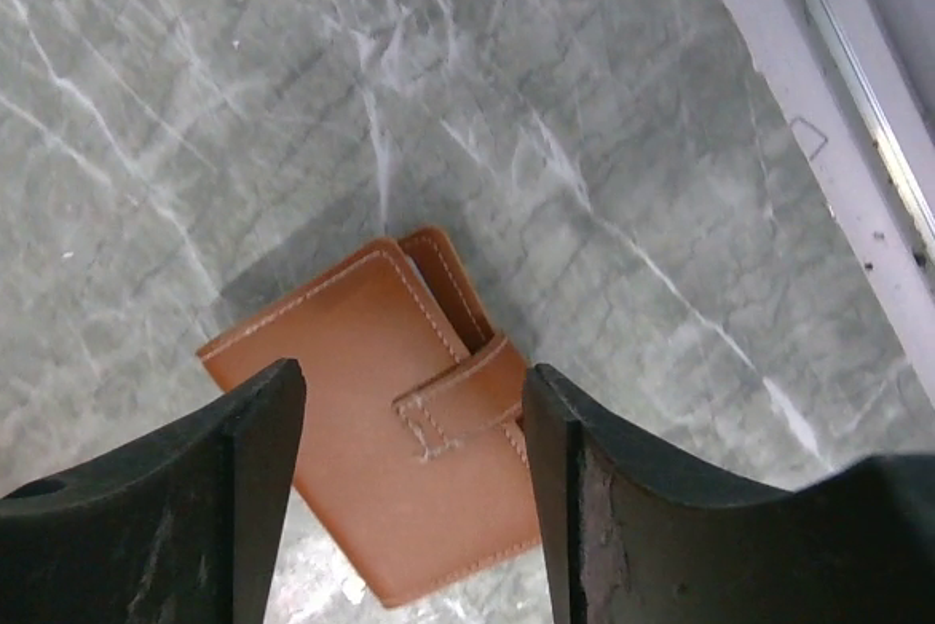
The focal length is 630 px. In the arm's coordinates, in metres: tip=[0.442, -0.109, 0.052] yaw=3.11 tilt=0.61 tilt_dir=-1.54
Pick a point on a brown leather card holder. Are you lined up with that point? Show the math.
Brown leather card holder: pixel (412, 462)
Where the gripper would land if lowered straight down: (428, 337)
Offset right in the picture ≈ -0.005 m
Offset up in the picture ≈ -0.038 m
Picture right, in the arm's axes = (cos(yaw), sin(yaw)) = (cos(3.11), sin(3.11)) = (-1.000, 0.032)
Picture up, in the arm's axes = (-sin(yaw), cos(yaw)) = (-0.032, -1.000)
Move = offset right * picture right + offset up * picture up = -0.005 * (-1.000, 0.032) + (-0.038) * (-0.032, -1.000) = (0.006, 0.038) m
Target = tip + move = (0.442, -0.109) + (0.006, 0.038) = (0.448, -0.071) m
Length of the move = sqrt(0.006^2 + 0.038^2) = 0.038 m
Lined up (within 0.02 m)? 0.038 >= 0.02, so no
